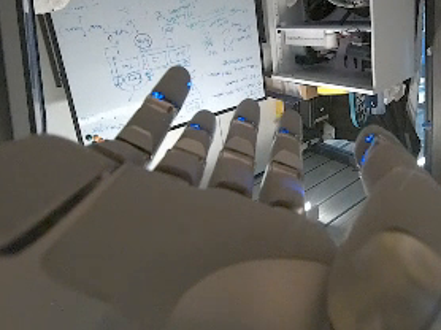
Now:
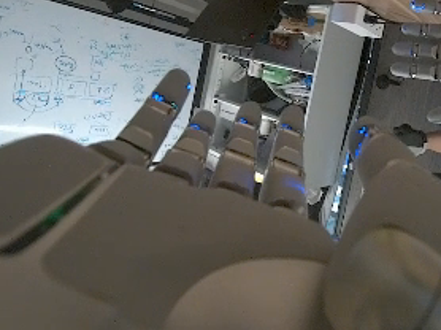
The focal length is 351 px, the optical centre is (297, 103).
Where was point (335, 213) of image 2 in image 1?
[424, 105]
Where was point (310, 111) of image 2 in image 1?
[373, 11]
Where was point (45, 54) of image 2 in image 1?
[124, 38]
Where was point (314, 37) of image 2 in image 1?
out of view
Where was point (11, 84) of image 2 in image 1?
[109, 73]
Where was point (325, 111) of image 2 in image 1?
[389, 6]
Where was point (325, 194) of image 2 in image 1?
[409, 86]
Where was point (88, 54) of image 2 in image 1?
[157, 26]
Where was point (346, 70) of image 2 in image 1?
out of view
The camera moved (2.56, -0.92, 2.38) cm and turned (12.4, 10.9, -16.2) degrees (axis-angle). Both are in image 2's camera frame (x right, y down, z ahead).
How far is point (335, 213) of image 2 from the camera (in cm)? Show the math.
Same point in image 1: (424, 105)
Lens distortion: small, but non-square pixels can throw off triangulation
Estimated depth ≈ 165.8 cm
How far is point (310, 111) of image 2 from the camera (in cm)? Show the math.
Same point in image 1: (373, 11)
Lens distortion: small, but non-square pixels can throw off triangulation
Estimated depth ≈ 144.3 cm
